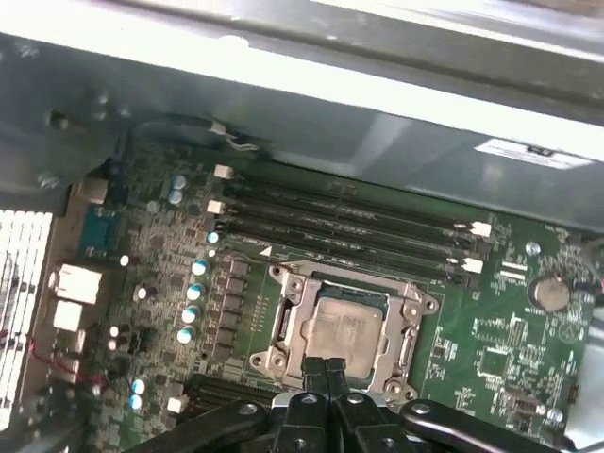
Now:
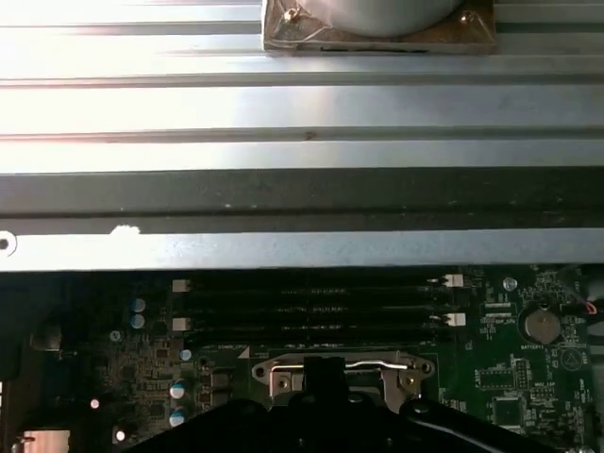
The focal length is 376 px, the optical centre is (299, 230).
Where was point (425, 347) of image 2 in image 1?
[434, 287]
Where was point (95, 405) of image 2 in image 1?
[124, 262]
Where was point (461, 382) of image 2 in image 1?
[458, 326]
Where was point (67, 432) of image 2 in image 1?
[99, 275]
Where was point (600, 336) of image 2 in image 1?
[602, 321]
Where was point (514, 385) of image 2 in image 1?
[508, 341]
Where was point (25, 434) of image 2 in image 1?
[63, 267]
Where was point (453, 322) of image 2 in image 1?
[469, 267]
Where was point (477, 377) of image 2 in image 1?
[474, 326]
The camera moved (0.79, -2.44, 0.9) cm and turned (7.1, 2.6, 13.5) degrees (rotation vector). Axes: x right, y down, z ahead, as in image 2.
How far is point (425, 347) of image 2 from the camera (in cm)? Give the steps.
Same point in image 1: (434, 287)
Lens distortion: small
Without the rotation = (434, 287) rotated by (-7.1, -2.6, -13.5) degrees = (433, 302)
Shift in y = 302 - 347 = -45 px
Pixels from centre = 302 - 230 = 72 px
Depth = (focal length * move down - pixels from centre * move ahead) / shift = (376 * (-2.44) - 72 * 0.9) / (-45) = (-917.44 - 64.8) / (-45) = -982.24 / (-45) = 21.8 cm
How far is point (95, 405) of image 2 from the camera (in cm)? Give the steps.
Same point in image 1: (124, 262)
Lens distortion: small
Without the rotation = (124, 262) rotated by (-7.1, -2.6, -13.5) degrees = (117, 355)
Shift in y = 355 - 405 = -50 px
Pixels from centre = 355 - 230 = 125 px
Depth = (focal length * move down - pixels from centre * move ahead) / shift = (376 * (-2.44) - 125 * 0.9) / (-50) = (-917.44 - 112.5) / (-50) = -1029.94 / (-50) = 20.6 cm
